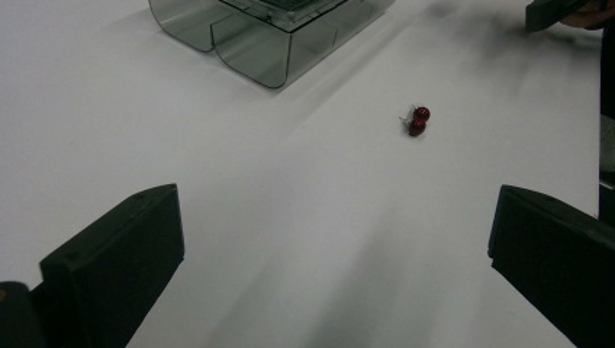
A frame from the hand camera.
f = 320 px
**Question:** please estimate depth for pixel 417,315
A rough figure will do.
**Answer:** Somewhere near 14 cm.

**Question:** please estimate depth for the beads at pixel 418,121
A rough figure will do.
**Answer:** Somewhere near 20 cm.

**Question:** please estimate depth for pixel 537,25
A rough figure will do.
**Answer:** Somewhere near 27 cm.

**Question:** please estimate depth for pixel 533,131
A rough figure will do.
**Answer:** Somewhere near 23 cm.

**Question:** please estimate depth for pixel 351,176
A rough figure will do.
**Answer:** Somewhere near 18 cm.

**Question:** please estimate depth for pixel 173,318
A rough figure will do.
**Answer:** Somewhere near 12 cm.

